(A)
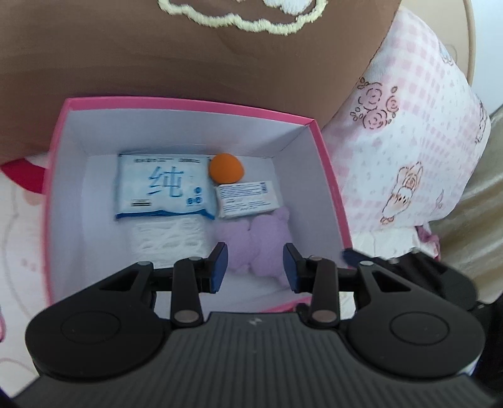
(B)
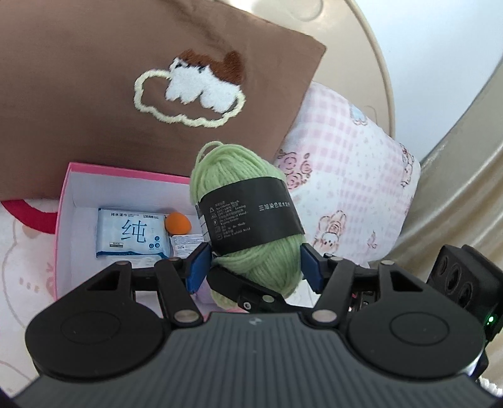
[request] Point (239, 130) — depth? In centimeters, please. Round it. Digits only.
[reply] 34
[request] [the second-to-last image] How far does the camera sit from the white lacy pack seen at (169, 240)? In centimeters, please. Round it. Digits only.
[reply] 24
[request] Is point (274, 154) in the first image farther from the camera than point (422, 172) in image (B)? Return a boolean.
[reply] False
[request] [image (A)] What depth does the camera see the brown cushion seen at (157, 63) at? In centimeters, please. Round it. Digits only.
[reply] 18
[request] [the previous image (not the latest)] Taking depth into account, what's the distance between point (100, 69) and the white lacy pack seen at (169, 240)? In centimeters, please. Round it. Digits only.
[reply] 19
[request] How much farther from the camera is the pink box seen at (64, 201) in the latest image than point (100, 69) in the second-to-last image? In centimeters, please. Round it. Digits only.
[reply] 7
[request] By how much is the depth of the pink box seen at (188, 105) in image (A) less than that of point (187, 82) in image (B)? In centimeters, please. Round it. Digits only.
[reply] 7
